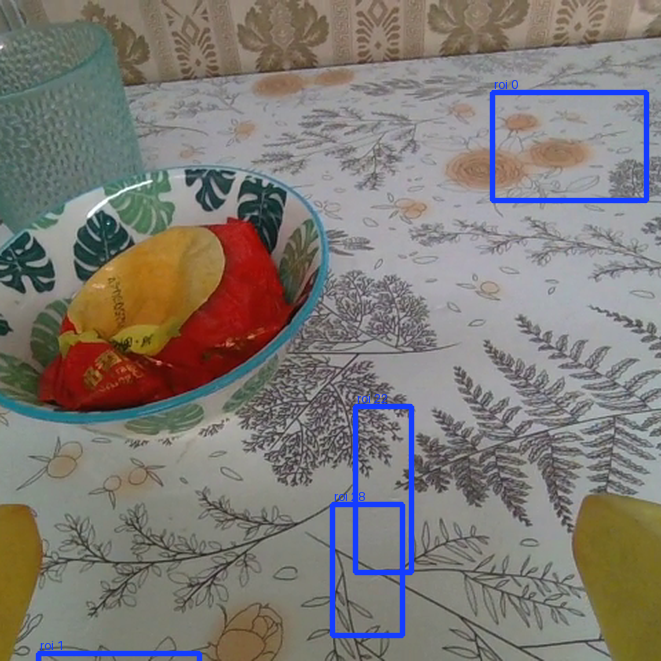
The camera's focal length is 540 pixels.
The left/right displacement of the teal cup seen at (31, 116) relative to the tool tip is 98 millimetres to the left.
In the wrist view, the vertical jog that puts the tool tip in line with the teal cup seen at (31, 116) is 58 millimetres up.
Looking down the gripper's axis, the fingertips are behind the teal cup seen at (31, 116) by 138 millimetres.
